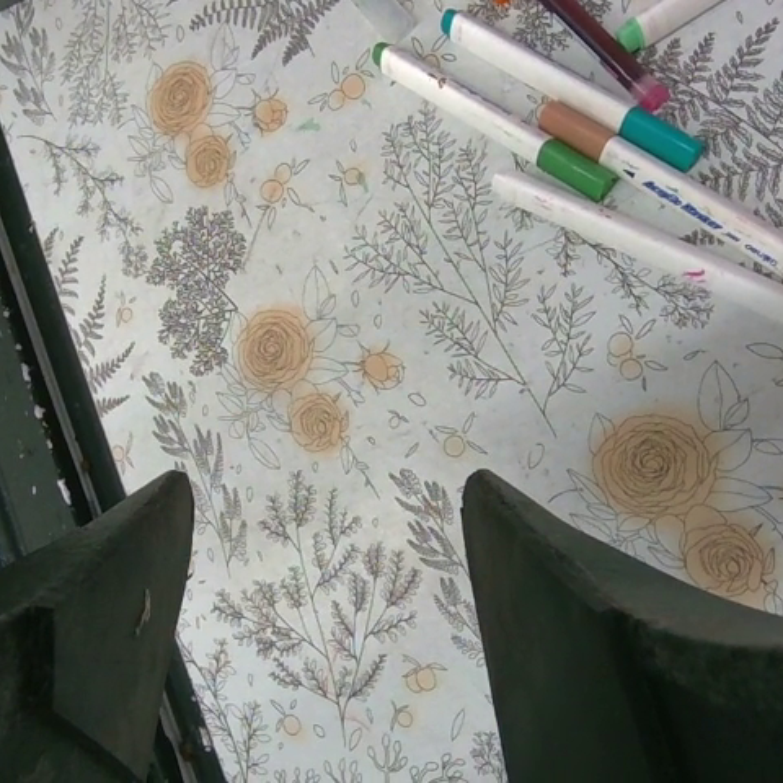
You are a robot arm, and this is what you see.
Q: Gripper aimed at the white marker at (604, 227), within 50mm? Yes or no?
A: no
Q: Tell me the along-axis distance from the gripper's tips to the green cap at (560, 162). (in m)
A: That'd be 0.170m.
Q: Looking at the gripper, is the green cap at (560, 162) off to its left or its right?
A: The answer is right.
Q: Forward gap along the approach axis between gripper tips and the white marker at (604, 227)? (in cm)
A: Roughly 14.2cm ahead of the tips.
